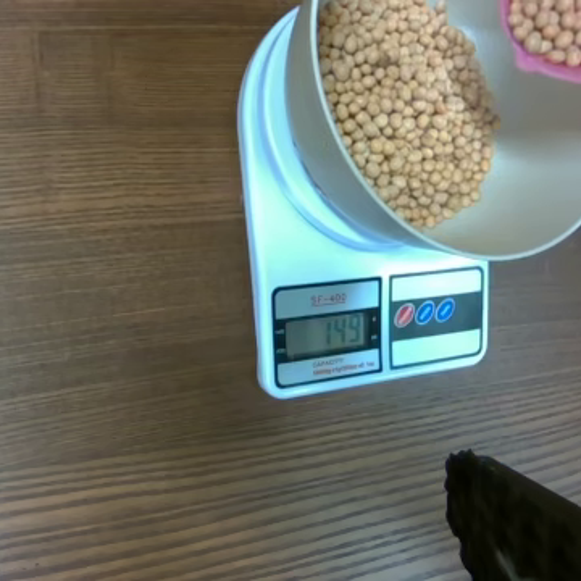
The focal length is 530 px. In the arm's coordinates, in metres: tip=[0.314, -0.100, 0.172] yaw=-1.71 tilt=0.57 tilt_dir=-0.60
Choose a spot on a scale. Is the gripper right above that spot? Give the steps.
Scale: at (363, 349)
Where the gripper would land: (118, 371)
Error right in the image ≈ 0.135 m
Error up in the image ≈ 0.012 m
Image right, in the arm's axes = (cos(yaw), sin(yaw)) = (cos(-1.71), sin(-1.71)) = (-0.139, -0.990)
Image up, in the arm's axes = (-sin(yaw), cos(yaw)) = (0.990, -0.139)
Move = error right × image right + error up × image up = 0.135 × (-0.139, -0.990) + 0.012 × (0.990, -0.139) = (-0.007, -0.135) m
New position = tip + move = (0.314, -0.100) + (-0.007, -0.135) = (0.307, -0.235) m
Length of the move = √((-0.007)² + (-0.135)²) = 0.135 m
Lined up (within 0.02 m)? 0.135 ≥ 0.02, so no
